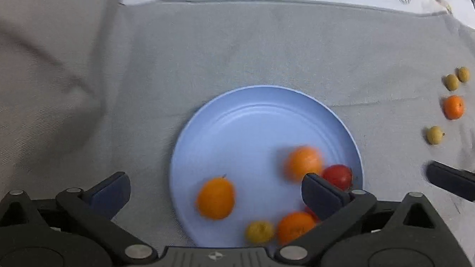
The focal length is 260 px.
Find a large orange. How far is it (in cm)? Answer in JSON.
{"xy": [216, 196], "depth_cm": 21.7}
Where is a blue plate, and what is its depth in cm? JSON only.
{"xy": [242, 135], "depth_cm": 26.7}
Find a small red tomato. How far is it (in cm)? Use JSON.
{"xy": [338, 175], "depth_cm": 22.9}
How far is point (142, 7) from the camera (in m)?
0.373
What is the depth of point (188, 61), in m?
0.326
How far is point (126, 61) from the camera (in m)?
0.325
